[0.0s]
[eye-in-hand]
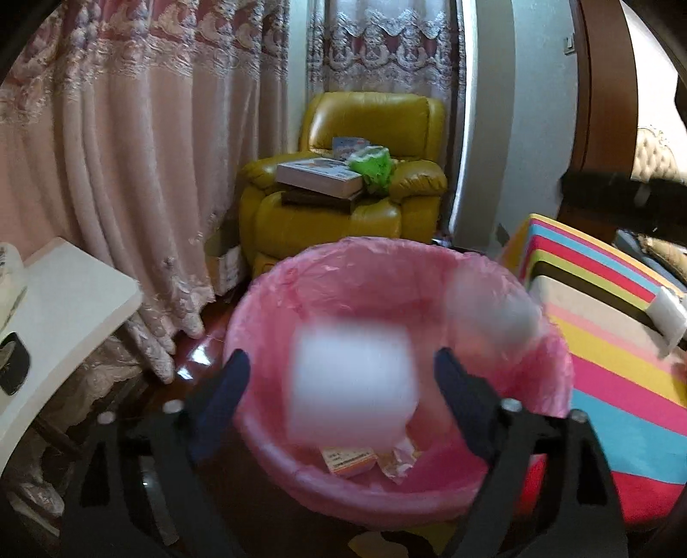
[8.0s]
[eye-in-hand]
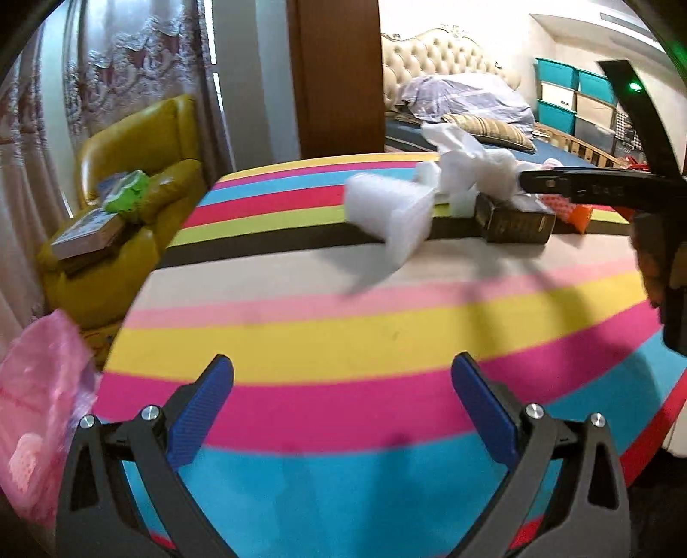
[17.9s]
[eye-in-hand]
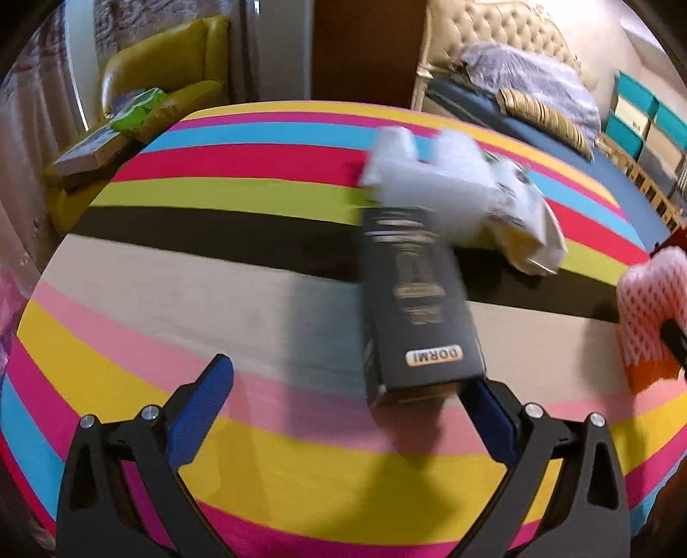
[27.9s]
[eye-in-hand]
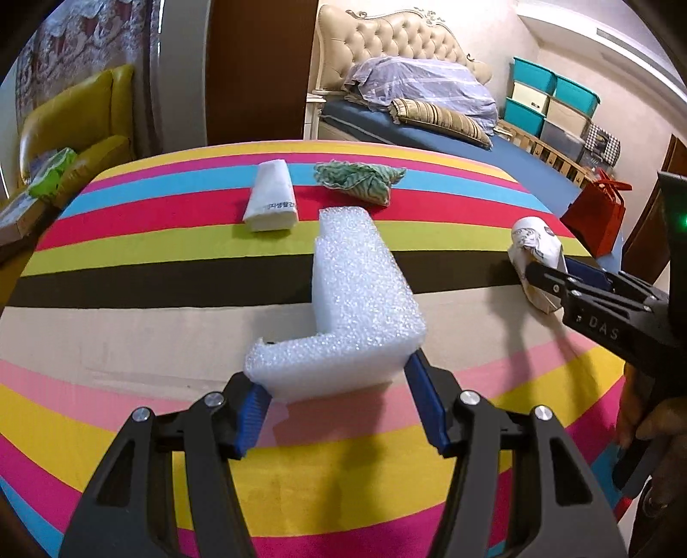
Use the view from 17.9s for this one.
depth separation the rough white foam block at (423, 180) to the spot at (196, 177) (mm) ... 78
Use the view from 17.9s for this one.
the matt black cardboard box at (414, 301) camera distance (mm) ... 95
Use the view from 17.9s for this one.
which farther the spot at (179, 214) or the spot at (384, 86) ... spot at (384, 86)
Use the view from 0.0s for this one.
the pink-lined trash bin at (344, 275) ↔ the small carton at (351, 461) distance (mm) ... 188
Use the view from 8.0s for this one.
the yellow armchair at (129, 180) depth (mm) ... 849
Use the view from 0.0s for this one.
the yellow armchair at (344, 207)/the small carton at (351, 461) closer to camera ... small carton
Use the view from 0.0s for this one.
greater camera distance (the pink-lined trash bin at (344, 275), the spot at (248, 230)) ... spot at (248, 230)
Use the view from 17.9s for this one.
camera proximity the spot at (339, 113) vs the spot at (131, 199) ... spot at (131, 199)
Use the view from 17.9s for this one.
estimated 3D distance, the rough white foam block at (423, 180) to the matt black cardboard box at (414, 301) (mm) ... 67
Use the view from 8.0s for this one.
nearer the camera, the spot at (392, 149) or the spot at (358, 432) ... spot at (358, 432)
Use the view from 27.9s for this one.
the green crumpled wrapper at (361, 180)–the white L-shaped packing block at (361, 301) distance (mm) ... 165
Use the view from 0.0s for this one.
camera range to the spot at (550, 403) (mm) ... 107
